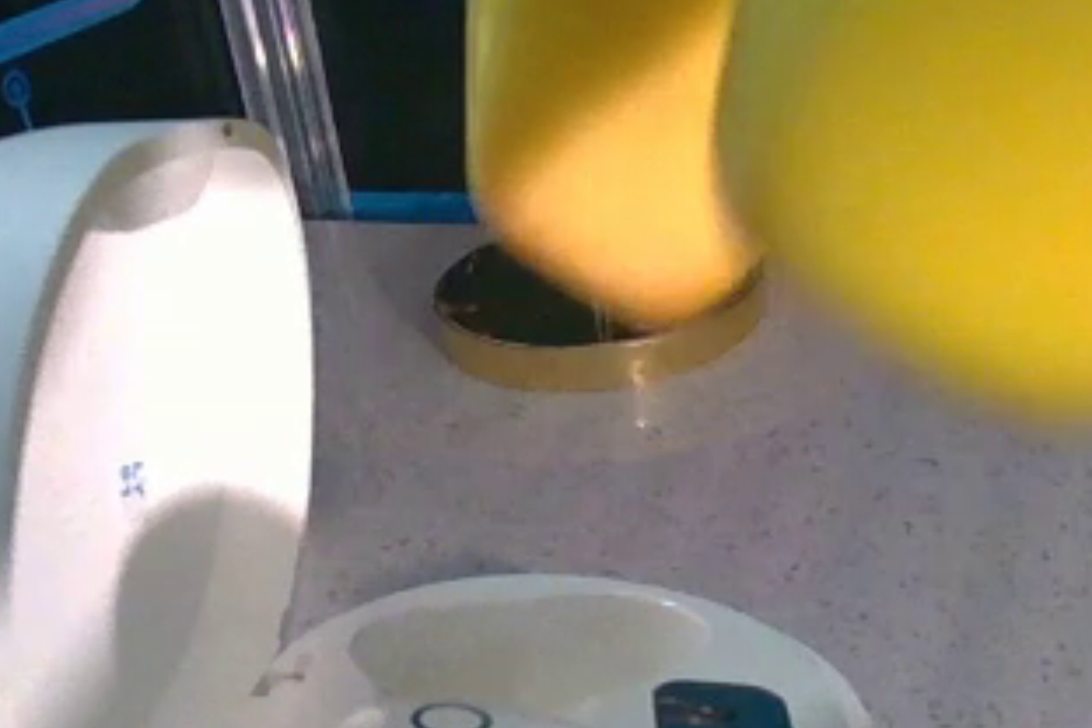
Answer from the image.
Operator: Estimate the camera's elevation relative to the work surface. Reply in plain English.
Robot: It's 0.274 meters up.
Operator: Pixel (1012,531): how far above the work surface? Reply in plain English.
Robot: Its height is 0.000 meters.
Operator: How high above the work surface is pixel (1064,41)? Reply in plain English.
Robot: Its height is 0.264 meters.
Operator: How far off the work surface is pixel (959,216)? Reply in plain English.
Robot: It's 0.260 meters up.
